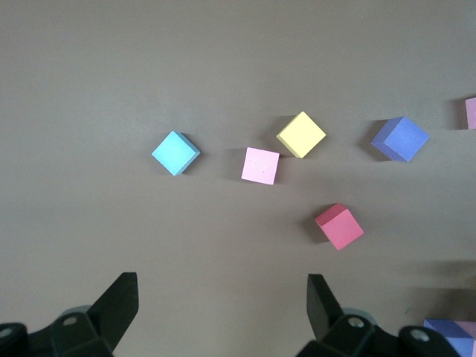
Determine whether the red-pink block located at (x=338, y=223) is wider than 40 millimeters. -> yes
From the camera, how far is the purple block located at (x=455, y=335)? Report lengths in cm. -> 57.2 centimeters
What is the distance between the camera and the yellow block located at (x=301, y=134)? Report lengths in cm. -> 52.3 centimeters
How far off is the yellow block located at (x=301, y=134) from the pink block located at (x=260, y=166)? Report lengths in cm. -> 9.5 centimeters
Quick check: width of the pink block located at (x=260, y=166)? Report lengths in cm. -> 5.9 centimeters
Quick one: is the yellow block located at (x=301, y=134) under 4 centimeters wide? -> no
